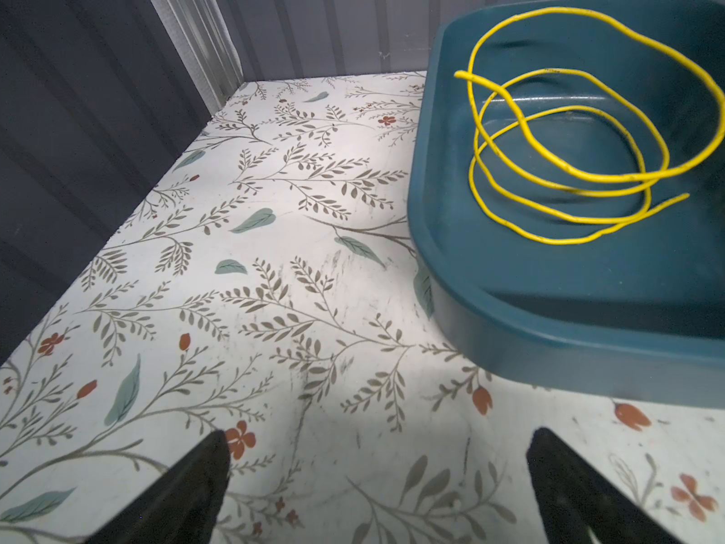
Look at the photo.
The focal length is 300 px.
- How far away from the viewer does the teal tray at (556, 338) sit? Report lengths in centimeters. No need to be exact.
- Approx. 7 cm
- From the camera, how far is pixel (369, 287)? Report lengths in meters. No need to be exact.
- Approx. 0.17 m
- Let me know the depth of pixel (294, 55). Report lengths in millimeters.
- Approx. 382 mm
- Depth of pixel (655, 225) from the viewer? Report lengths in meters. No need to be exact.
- Approx. 0.16 m
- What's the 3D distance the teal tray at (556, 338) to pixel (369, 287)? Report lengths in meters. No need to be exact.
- Approx. 0.11 m
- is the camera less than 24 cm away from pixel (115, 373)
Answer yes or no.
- Yes
